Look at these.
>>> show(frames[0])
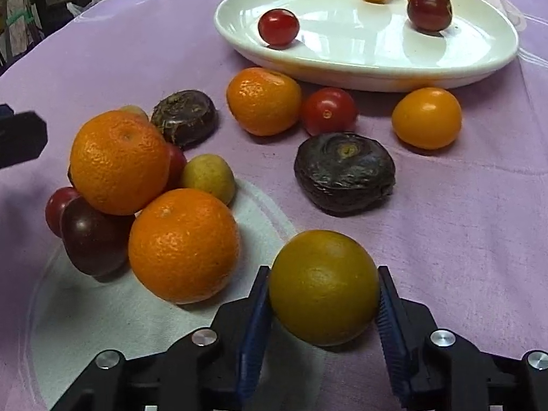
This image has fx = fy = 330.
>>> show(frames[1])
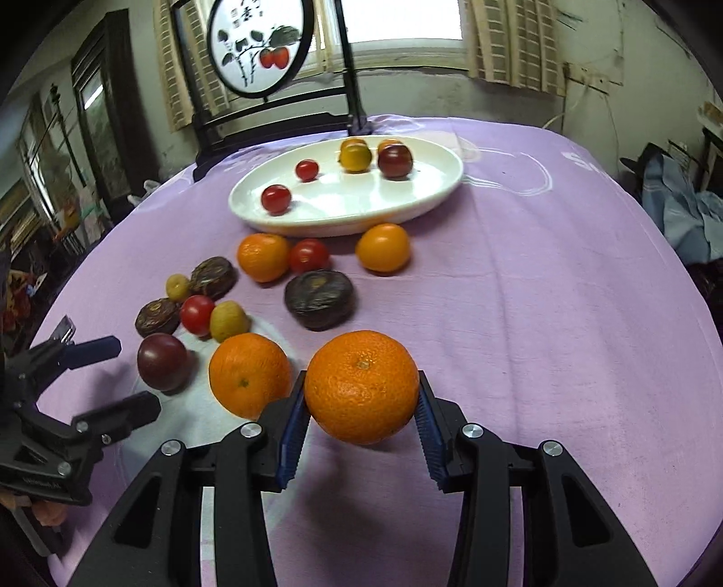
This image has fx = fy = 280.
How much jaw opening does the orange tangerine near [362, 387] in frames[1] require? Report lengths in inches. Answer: Around 1.7 in across.
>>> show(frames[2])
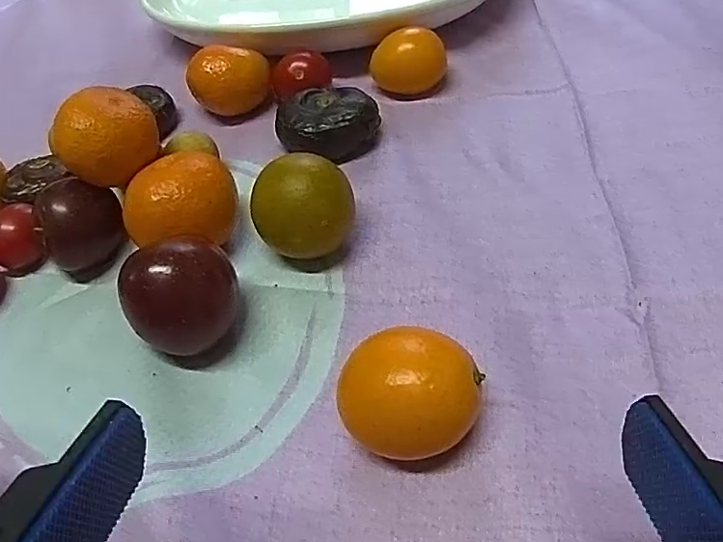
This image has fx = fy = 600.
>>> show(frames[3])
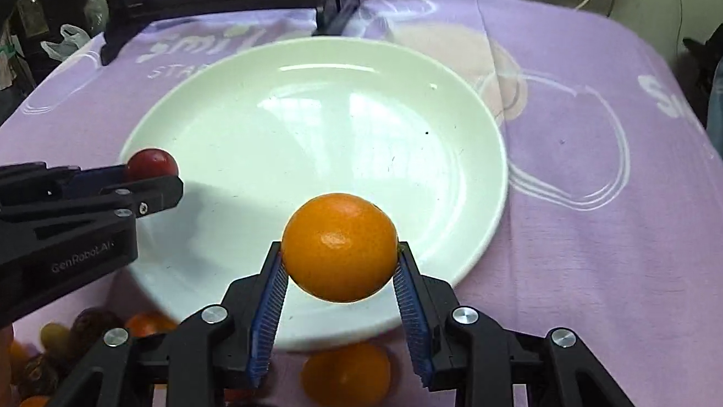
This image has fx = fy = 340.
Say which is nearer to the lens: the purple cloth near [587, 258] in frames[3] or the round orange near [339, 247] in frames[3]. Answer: It's the round orange.
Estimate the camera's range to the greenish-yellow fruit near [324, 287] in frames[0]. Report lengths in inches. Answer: Maybe 3.8 in.
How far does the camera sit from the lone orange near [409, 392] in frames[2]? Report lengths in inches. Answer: 5.8 in, roughly.
